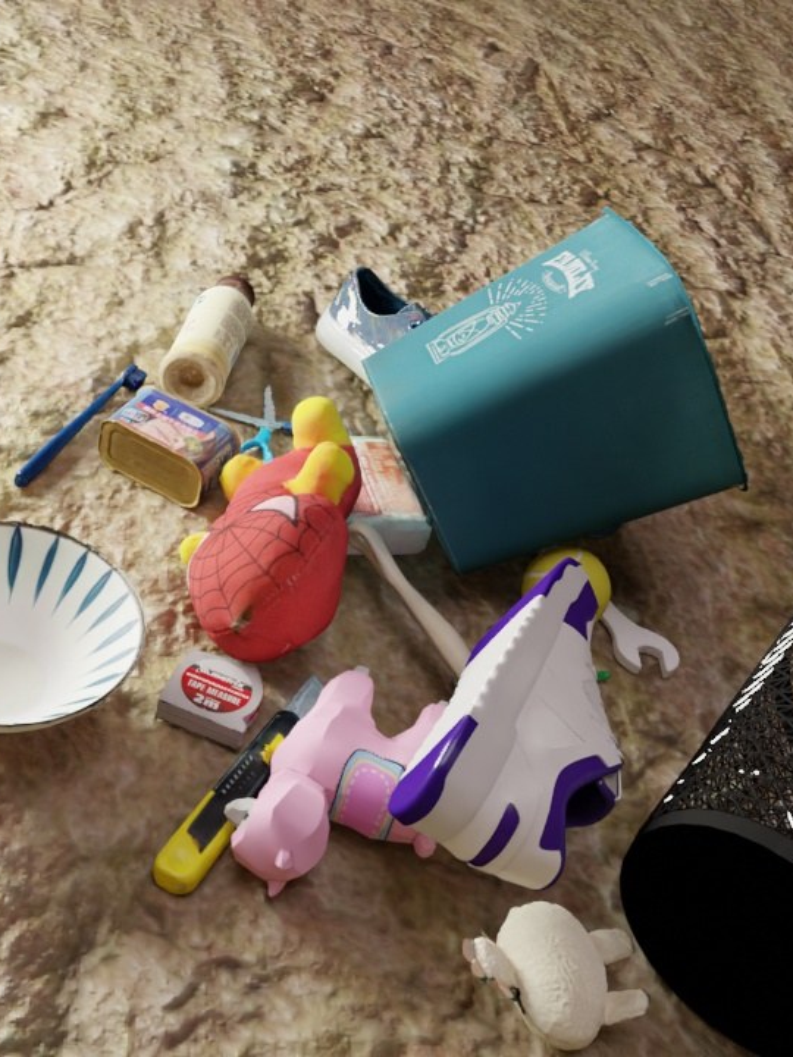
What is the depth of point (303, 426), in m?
1.131
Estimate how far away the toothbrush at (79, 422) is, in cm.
108.6
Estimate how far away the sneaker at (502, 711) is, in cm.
81.0
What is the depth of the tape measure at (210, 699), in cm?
88.5
